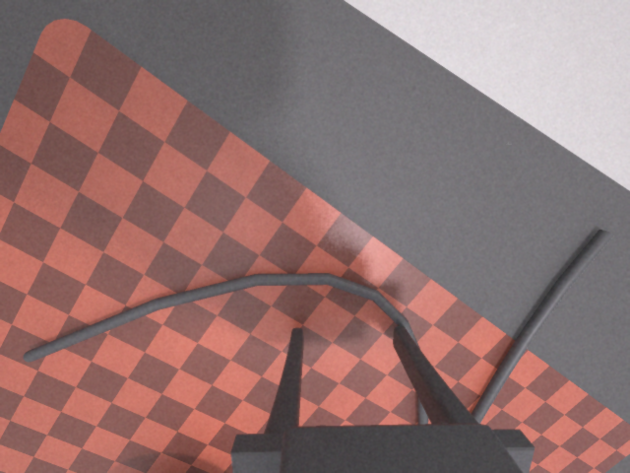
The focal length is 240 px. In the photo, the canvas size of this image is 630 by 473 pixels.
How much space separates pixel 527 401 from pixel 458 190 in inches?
6.22

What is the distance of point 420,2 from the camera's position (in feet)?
2.93

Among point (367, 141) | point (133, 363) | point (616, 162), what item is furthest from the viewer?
point (616, 162)

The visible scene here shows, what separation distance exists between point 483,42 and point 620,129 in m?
0.76

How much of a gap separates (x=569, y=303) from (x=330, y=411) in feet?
0.53

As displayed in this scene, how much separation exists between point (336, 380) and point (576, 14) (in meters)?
1.60

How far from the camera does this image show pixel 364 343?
0.14 m

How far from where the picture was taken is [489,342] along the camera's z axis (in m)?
0.15

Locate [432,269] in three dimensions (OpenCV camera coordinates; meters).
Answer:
(0.066, 0.019, 0.133)

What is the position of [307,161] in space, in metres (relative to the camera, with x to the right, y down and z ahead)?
(-0.004, -0.036, 0.115)

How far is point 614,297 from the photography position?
145mm

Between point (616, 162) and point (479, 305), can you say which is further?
point (616, 162)

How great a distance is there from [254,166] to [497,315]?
0.539 feet

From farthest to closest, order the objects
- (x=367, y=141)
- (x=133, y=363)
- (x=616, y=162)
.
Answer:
1. (x=616, y=162)
2. (x=133, y=363)
3. (x=367, y=141)

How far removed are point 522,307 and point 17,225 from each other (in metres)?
0.27

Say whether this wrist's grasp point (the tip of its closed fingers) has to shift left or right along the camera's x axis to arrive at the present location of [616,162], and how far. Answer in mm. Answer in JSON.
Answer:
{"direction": "right", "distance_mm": 1365}

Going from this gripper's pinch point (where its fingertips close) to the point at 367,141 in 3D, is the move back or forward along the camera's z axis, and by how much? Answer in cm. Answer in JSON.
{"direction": "back", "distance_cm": 2.1}

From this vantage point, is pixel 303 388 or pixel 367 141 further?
pixel 303 388

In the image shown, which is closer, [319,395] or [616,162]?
[319,395]

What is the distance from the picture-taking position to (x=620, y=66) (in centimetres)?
98.7

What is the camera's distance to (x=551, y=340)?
150 millimetres

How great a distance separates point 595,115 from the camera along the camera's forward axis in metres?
1.03

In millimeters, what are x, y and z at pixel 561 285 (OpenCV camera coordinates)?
(139, 28, 134)

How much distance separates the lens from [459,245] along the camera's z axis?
0.13m

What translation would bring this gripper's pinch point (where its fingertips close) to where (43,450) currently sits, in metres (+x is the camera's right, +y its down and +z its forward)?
(-0.190, 0.078, 0.015)

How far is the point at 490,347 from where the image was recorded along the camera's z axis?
0.487 ft

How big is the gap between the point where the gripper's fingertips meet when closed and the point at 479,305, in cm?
8.1
